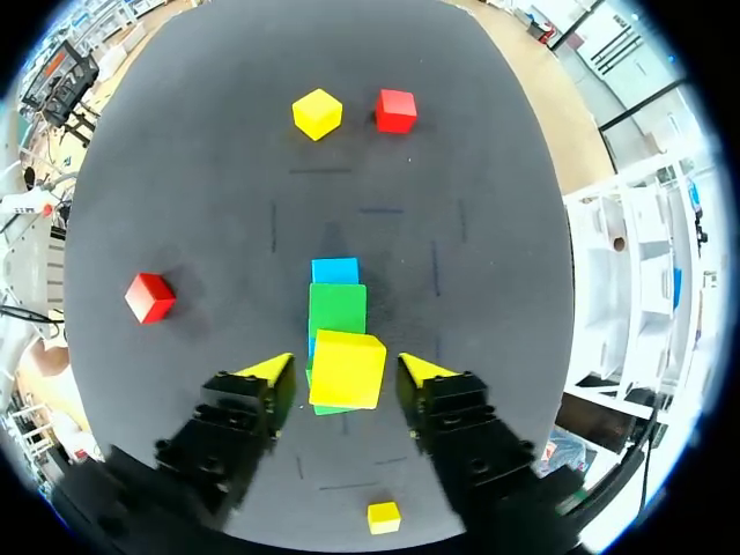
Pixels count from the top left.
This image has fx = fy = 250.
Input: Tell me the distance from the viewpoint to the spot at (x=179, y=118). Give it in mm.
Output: 178 millimetres from the camera.
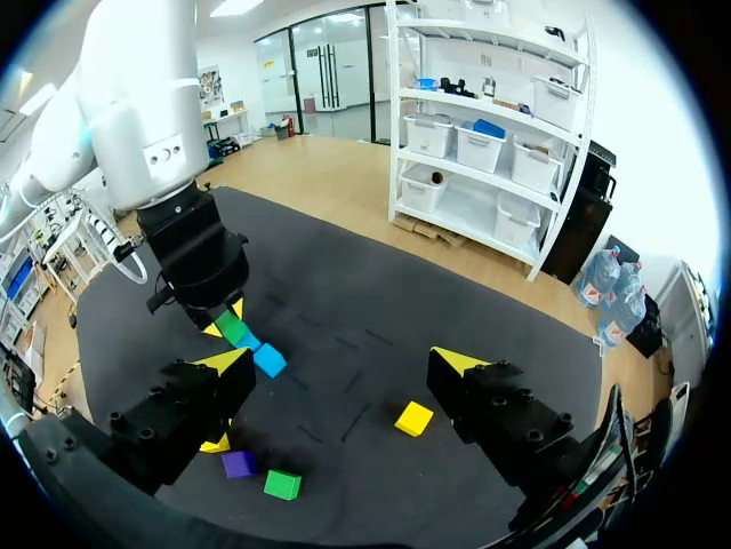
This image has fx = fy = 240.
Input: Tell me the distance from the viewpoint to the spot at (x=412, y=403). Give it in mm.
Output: 228 millimetres from the camera.
